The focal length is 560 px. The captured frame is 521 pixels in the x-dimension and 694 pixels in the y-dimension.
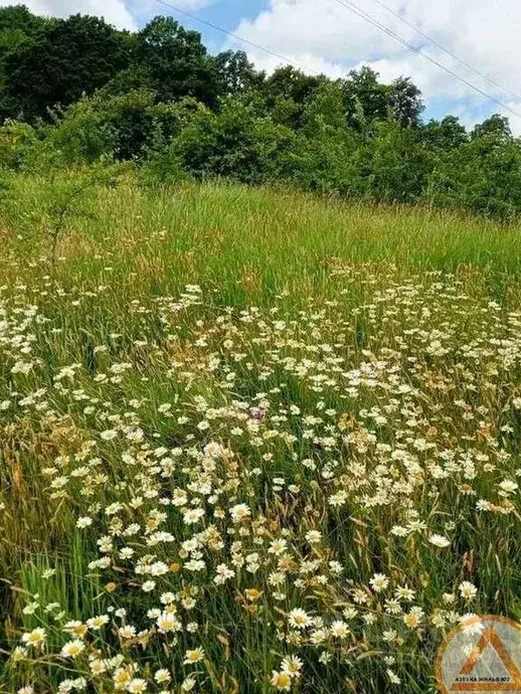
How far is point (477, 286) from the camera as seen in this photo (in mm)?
4694

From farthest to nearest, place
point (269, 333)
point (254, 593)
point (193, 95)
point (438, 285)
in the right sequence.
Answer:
1. point (193, 95)
2. point (438, 285)
3. point (269, 333)
4. point (254, 593)

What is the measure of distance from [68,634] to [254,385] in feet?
5.34

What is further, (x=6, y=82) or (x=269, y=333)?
(x=6, y=82)

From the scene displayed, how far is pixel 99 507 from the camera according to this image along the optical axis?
1921 mm

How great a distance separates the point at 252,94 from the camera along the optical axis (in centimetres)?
1548

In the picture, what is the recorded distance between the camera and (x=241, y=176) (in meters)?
13.5

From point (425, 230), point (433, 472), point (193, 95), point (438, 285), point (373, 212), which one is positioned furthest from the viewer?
point (193, 95)

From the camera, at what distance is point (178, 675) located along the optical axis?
1.53 m

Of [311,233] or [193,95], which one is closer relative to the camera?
[311,233]

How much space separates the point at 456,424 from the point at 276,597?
1.34 m

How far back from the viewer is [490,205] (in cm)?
1141

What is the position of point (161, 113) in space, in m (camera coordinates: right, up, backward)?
(-3.01, 7.10, -17.05)

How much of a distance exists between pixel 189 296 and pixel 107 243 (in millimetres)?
1968

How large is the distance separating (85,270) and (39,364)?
175cm

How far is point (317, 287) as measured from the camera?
4357mm

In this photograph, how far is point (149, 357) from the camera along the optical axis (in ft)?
10.4

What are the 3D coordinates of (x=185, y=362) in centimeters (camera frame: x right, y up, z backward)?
(-42, -9, -315)

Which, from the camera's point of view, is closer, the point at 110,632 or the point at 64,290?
the point at 110,632

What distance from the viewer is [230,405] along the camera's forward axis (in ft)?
8.76

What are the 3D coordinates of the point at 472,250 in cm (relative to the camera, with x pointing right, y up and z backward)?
(230, 104, -606)

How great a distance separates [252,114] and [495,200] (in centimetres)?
660

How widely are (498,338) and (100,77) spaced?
138ft
